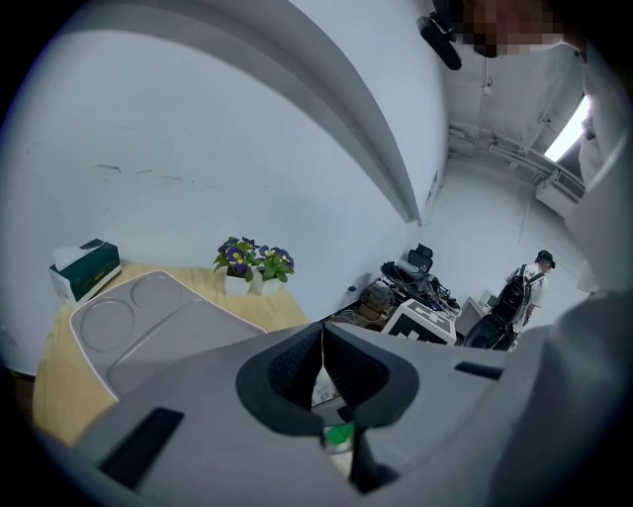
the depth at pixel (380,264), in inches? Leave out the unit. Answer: 75.1
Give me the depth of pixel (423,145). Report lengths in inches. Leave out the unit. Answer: 35.9
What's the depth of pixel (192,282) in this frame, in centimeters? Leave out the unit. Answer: 32.2
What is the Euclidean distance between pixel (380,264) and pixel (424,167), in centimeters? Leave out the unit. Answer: 126.3
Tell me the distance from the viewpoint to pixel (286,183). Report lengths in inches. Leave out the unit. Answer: 19.7
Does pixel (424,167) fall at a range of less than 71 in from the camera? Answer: yes
